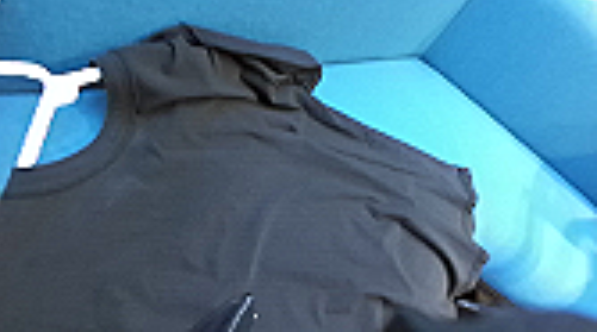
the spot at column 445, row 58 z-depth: 91.1 centimetres
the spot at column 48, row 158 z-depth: 31.8 centimetres
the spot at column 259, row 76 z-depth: 48.2 centimetres
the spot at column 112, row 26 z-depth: 35.4 centimetres
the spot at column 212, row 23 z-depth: 42.4 centimetres
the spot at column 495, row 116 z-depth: 94.7 centimetres
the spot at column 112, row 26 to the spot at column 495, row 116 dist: 98.0 centimetres
